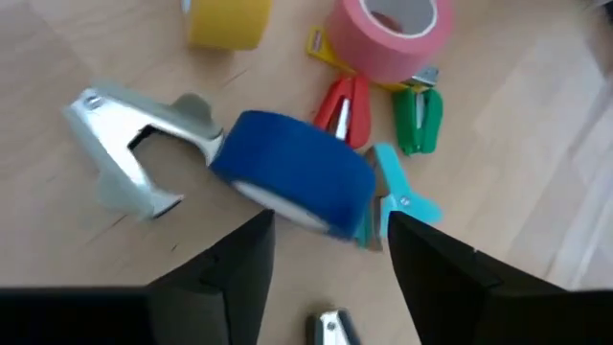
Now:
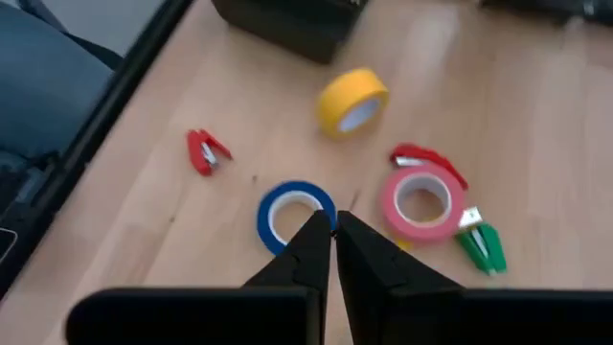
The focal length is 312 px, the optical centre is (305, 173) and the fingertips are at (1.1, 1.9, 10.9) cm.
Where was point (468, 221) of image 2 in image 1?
[420, 79]
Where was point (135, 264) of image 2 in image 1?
out of view
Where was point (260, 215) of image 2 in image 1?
out of view
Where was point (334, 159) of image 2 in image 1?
out of view
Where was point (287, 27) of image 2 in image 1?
out of view
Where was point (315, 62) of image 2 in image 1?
out of view
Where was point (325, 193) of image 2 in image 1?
out of view
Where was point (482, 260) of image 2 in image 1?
[412, 131]
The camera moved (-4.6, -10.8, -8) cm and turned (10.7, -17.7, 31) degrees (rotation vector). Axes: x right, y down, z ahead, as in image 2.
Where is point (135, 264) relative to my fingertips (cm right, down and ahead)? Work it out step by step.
Match in image 1: out of view, so can't triangulate
Estimated depth ≈ 24.6 cm
Right of the camera ≈ -13.6 cm
Down from the camera ≈ 7.2 cm
Offset = (right, down, depth) - fingertips = (-13.6, 7.2, 24.6) - (1.1, 1.9, 10.9) = (-14.7, 5.3, 13.7) cm
Between the fingers? no
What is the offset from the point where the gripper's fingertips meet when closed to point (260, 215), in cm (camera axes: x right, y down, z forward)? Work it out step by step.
Match in image 1: out of view, so can't triangulate
Estimated depth ≈ 25.0 cm
Right of the camera = (x - centre x) * depth / focal length = (260 - 305) * 25.0 / 312 = -3.6 cm
Down from the camera = (y - centre y) * depth / focal length = (215 - 173) * 25.0 / 312 = 3.4 cm
Offset = (right, down, depth) - fingertips = (-3.6, 3.4, 25.0) - (1.1, 1.9, 10.9) = (-4.7, 1.5, 14.1) cm
Between the fingers? no
